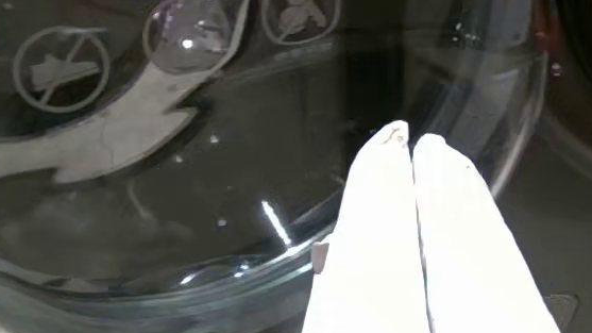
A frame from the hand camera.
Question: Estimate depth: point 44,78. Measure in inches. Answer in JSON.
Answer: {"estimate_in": 15.5}

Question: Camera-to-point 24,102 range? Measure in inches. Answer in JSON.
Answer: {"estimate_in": 15.5}

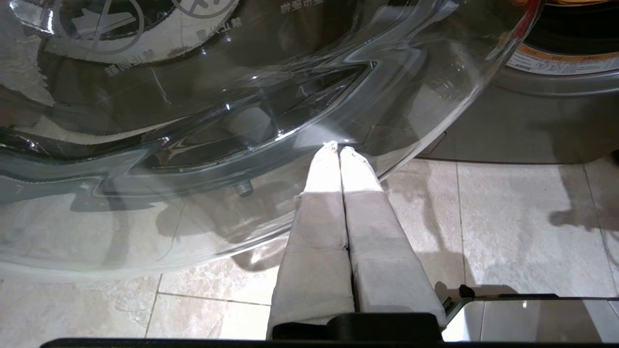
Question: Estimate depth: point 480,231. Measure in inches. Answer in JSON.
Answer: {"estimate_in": 28.6}

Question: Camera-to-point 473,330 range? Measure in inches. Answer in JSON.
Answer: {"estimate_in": 16.8}

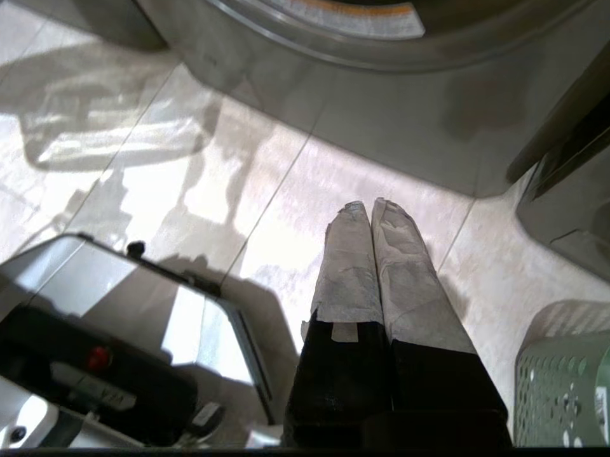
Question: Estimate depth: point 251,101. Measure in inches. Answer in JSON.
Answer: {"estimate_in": 30.2}

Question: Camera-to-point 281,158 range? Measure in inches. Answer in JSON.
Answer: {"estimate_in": 31.0}

